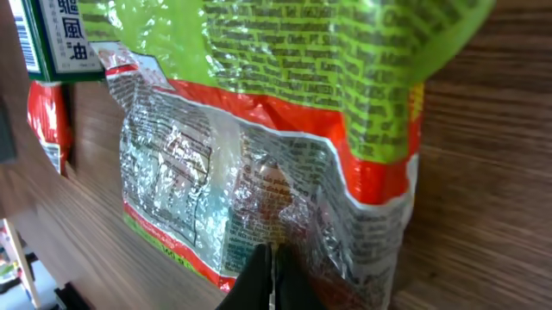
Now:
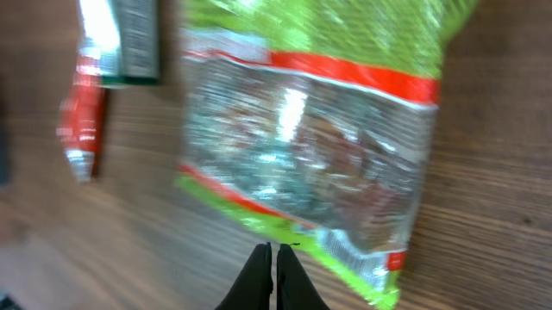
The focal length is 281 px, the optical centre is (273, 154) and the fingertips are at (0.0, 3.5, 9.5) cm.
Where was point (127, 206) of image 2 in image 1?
[100, 202]
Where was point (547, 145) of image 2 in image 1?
out of view
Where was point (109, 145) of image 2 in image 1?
[79, 138]
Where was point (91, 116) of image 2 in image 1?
[52, 108]
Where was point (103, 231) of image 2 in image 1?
[86, 220]
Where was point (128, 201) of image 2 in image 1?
[100, 197]
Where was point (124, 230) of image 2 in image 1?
[101, 224]
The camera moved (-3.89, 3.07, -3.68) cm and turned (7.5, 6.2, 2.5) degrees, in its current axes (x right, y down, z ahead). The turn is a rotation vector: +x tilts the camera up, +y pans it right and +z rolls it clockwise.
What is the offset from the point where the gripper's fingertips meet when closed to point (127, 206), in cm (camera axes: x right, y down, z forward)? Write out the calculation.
In image 1: (100, 202)
Lens distortion: small
Corrected for the turn = (100, 202) rotated by (-7.5, -6.2, -2.5) degrees = (51, 256)
Disparity in x = 51 - 127 = -76 px
Pixels from centre = 51 - 273 = -222 px
Depth = (focal length * move right - pixels from centre * move ahead) / disparity = (281 * (-3.89) - (-222) * (-3.68)) / (-76) = (-1093.09 - 816.96) / (-76) = -1910.05 / (-76) = 25.1 cm
Right of the camera: about -13.2 cm
Down from the camera: about 4.7 cm
Offset = (right, down, depth) - fingertips = (-13.2, 4.7, 25.1) - (0.0, 3.5, 9.5) = (-13.2, 1.2, 15.6) cm
Between the fingers? no
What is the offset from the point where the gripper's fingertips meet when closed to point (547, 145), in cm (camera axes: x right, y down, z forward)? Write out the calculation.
In image 1: out of view, so can't triangulate
Estimated depth: about 10.3 cm
Right of the camera: about 10.2 cm
Down from the camera: about -0.3 cm
Offset = (right, down, depth) - fingertips = (10.2, -0.3, 10.3) - (0.0, 3.5, 9.5) = (10.2, -3.8, 0.8) cm
Between the fingers? no
